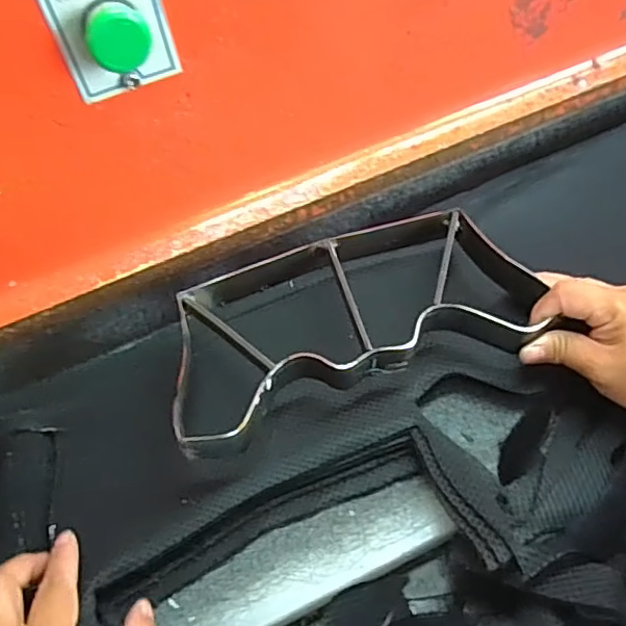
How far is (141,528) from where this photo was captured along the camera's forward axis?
40.3 centimetres

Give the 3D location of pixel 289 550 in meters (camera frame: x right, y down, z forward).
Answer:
(-0.016, 0.162, 0.417)

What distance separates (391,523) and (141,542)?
0.549 feet

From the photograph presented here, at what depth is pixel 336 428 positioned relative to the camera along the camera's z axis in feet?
1.430

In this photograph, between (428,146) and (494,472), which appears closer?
(494,472)

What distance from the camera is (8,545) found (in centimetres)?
39.4

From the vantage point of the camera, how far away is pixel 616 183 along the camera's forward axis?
551 mm

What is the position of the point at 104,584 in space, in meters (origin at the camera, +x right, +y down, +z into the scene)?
(-0.130, 0.169, 0.380)

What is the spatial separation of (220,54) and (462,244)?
237 millimetres

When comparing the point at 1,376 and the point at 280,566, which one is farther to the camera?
the point at 1,376

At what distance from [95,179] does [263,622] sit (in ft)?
1.021

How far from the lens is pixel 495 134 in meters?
0.509

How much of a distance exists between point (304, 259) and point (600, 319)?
0.699 feet

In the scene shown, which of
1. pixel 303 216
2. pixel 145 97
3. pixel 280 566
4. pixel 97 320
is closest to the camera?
pixel 145 97

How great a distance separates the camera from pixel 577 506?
1.247 feet

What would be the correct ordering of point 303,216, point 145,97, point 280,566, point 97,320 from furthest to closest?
point 97,320
point 303,216
point 280,566
point 145,97

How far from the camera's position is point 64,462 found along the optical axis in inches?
17.15

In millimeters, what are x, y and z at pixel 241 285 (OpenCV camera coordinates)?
(-54, -21, 465)

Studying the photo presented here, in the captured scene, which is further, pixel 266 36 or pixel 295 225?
pixel 295 225

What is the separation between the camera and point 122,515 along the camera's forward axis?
41.0cm

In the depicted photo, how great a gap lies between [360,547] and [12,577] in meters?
0.212

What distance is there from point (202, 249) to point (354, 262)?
0.399 ft

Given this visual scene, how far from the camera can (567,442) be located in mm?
430
